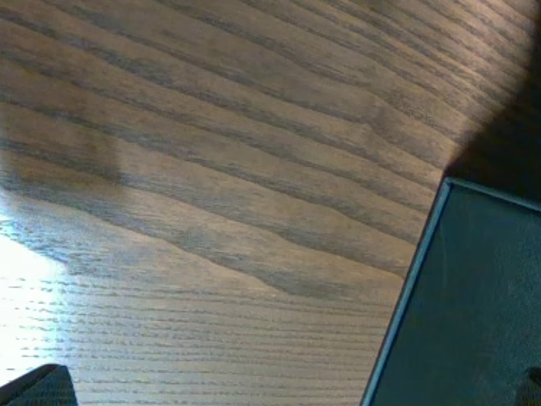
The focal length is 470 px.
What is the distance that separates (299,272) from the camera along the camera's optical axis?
18.2 centimetres

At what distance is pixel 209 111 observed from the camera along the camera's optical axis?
151 millimetres

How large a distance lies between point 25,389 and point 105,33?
9.5 centimetres

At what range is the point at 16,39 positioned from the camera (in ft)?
0.416

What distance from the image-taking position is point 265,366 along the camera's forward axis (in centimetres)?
18.9

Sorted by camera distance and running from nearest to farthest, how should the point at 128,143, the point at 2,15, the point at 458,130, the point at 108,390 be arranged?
the point at 2,15 → the point at 128,143 → the point at 108,390 → the point at 458,130

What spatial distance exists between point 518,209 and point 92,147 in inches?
5.72

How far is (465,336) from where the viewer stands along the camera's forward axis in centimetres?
17.3

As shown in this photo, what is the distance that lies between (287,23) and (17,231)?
104 millimetres

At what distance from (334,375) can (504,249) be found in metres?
0.092

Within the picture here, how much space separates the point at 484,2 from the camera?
0.178 meters

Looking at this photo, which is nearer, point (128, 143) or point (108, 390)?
point (128, 143)

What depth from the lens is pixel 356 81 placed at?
0.167 meters

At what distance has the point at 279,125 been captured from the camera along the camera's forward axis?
0.161m

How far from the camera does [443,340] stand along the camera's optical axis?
182 mm

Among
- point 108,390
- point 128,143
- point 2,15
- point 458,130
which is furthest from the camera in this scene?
point 458,130

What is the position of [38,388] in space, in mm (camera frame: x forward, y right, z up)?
(84, -42, -33)

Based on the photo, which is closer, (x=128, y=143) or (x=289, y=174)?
(x=128, y=143)

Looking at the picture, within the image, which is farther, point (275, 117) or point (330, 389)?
point (330, 389)

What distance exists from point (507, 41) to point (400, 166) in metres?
0.068

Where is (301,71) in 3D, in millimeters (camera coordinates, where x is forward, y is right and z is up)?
(159, 11, 44)

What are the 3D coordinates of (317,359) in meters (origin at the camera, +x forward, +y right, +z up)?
(0.199, 0.020, -0.068)

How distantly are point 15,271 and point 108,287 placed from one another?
2.7cm
